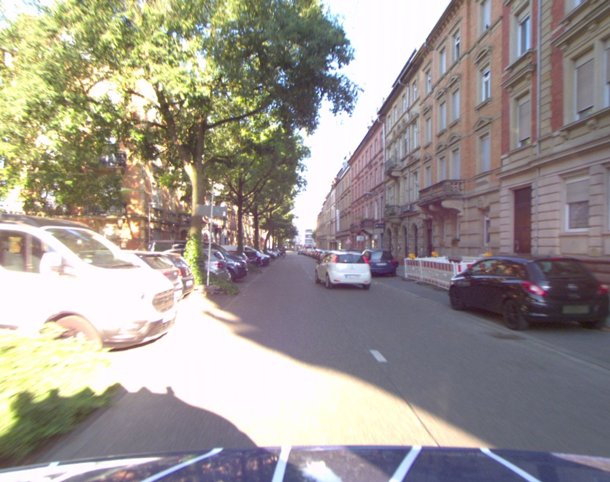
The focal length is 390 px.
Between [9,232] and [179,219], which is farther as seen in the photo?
[179,219]

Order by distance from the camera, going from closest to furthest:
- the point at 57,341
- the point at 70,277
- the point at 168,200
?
the point at 57,341 → the point at 70,277 → the point at 168,200

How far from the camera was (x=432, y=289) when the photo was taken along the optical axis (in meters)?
16.2

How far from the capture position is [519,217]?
17182 mm

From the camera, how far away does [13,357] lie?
3.46m

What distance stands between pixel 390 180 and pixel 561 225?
21.8m

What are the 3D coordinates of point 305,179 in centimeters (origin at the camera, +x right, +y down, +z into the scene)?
(-7, -449, 2870)

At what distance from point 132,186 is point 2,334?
23.7m

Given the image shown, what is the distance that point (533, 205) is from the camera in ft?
50.8

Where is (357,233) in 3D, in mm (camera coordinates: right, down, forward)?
(7437, -1077, 56776)

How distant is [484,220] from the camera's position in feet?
65.8

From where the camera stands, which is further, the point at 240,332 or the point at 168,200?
the point at 168,200

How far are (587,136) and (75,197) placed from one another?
20646 millimetres

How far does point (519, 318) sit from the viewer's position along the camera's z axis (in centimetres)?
740

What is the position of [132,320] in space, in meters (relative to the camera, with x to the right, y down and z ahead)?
(-2.33, 1.08, 5.04)

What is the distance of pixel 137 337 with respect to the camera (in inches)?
201

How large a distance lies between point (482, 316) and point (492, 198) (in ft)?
34.2

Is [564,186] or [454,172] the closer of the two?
[564,186]

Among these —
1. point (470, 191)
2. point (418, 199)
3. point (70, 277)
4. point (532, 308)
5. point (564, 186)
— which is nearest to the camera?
point (70, 277)

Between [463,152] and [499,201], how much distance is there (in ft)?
15.2

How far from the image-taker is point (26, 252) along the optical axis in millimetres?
4969

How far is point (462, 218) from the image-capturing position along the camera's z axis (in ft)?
70.4

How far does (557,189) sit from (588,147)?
79.0 inches
